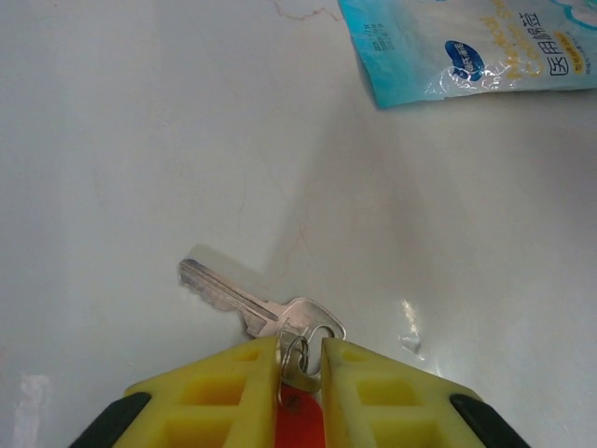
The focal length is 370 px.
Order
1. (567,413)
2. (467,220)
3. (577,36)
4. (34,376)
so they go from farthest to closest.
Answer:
(577,36)
(467,220)
(567,413)
(34,376)

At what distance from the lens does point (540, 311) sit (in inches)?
4.90

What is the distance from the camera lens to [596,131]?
0.180m

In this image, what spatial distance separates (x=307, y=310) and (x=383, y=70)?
116 mm

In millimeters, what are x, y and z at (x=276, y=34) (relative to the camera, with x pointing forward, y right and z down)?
(170, -9, -89)

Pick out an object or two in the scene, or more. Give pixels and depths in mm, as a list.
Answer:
- blue-and-white packet (485,42): 174 mm
- red key (243,303): 107 mm
- bench (140,140): 128 mm

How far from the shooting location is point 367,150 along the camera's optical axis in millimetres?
145

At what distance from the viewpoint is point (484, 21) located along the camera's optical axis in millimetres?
183

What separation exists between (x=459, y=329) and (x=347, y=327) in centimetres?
3.7

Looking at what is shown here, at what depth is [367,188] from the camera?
136 mm

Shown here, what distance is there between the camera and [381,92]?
0.523ft

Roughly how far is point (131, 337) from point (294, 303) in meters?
0.045

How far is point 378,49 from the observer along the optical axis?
17.2cm

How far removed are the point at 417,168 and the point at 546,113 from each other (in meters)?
0.089

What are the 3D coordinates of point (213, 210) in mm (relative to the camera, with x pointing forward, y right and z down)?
(120, -27, -4)

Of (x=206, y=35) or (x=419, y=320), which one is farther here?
(x=206, y=35)

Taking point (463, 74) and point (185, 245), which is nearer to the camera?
point (185, 245)

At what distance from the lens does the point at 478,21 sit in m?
0.183
